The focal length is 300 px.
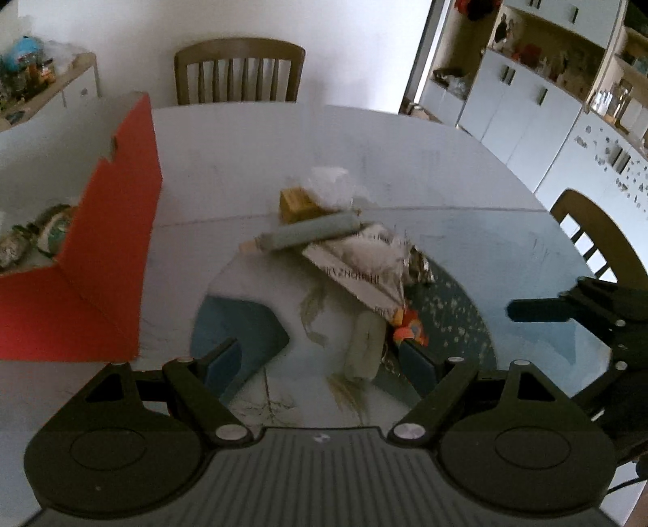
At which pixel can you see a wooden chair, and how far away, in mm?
[239, 48], 791 mm

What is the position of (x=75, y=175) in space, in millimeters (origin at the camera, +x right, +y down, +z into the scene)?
(-271, -104, 239)

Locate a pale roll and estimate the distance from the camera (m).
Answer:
[364,348], 0.199 m

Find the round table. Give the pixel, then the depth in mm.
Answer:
[506, 243], 329 mm

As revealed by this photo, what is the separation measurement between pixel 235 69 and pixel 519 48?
2363 millimetres

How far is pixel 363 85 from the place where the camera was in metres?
1.105

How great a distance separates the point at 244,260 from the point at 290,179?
127 millimetres

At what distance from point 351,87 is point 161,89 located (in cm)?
76.2

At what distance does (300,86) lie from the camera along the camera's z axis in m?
1.043

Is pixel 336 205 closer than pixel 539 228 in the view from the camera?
Yes

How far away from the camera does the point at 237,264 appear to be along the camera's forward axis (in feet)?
0.794

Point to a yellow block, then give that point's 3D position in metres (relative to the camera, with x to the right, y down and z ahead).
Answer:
[296,204], at (-0.021, -0.055, 0.251)

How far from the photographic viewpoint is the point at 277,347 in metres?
0.203

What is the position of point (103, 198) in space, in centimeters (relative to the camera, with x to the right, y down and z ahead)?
(-12.8, -4.2, 14.2)

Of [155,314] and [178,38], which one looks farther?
[178,38]

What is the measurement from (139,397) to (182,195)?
10.32 inches

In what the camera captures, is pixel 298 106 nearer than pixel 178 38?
Yes

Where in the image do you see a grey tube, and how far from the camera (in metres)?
(308, 235), 0.227 metres

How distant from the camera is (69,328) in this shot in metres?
0.126

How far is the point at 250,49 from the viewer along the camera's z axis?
2.636 feet

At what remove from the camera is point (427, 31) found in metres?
2.105

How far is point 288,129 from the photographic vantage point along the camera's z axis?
405mm
